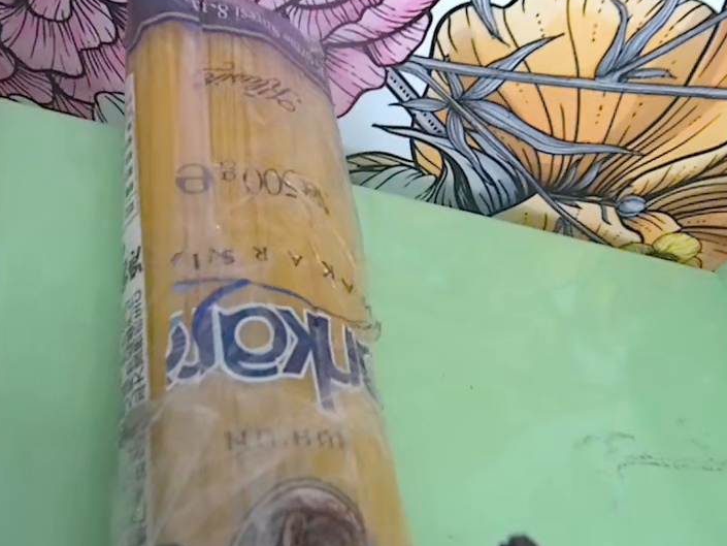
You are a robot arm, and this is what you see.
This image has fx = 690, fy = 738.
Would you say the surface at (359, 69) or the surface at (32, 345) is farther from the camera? surface at (359, 69)
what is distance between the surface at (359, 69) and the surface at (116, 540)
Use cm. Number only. 22.8
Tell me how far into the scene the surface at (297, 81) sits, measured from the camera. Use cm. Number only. 21.5
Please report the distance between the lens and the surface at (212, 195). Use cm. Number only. 17.1
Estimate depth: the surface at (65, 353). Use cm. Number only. 16.4
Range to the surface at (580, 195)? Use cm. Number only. 36.9
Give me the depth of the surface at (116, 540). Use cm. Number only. 13.9
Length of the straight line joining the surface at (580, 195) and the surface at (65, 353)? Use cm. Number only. 28.1
